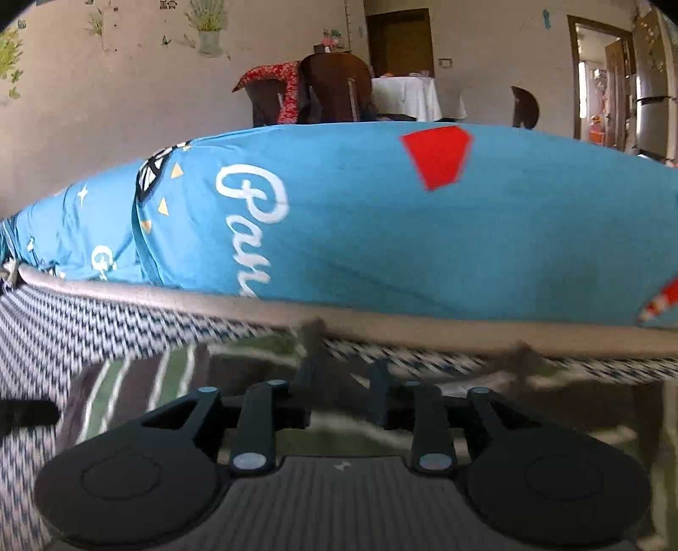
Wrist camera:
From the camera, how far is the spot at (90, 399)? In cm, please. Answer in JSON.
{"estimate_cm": 21.1}
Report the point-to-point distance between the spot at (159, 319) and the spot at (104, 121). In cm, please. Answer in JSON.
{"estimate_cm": 134.0}
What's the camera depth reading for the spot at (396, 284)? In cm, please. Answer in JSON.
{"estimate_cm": 26.9}
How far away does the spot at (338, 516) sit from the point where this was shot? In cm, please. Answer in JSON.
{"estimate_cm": 4.3}
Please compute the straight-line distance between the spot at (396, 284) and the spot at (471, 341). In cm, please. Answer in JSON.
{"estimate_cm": 8.0}
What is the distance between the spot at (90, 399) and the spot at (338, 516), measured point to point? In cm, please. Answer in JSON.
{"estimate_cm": 29.2}
